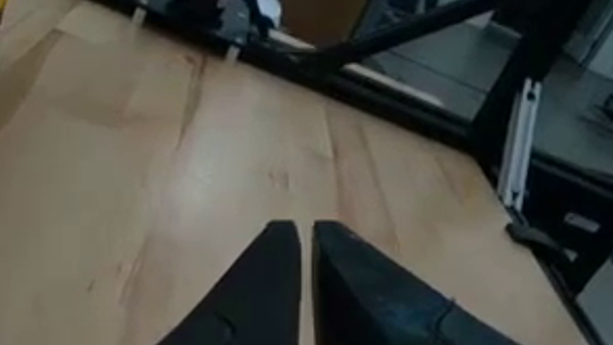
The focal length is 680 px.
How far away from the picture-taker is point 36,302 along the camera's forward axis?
31.8 cm

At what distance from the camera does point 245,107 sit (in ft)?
2.116

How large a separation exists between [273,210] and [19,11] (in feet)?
1.064

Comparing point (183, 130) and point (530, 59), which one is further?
point (530, 59)

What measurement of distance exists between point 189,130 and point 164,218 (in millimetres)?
143

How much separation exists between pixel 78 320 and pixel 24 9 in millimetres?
408

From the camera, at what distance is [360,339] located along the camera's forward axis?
8.0cm

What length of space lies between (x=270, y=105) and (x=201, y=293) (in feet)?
1.078

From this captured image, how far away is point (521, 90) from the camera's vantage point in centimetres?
78.3

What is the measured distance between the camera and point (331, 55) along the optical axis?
0.782 metres

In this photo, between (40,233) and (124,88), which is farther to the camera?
(124,88)

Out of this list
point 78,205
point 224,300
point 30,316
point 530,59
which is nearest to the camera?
point 224,300

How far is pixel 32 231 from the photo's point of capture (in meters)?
0.358

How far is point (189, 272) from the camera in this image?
0.390m

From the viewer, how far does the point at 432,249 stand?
55.5 centimetres

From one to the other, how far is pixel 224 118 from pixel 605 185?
52.2 cm

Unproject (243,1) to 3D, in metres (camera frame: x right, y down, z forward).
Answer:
(-0.076, -0.205, 0.797)

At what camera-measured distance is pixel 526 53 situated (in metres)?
0.775

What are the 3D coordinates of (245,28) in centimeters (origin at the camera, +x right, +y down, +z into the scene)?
(-7.1, -16.6, 77.1)

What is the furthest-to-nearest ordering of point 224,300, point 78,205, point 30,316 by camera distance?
point 78,205
point 30,316
point 224,300

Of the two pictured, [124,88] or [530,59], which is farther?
[530,59]

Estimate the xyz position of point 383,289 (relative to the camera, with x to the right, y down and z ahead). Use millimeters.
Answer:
(9, 14, 82)

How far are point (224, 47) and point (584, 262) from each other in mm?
504
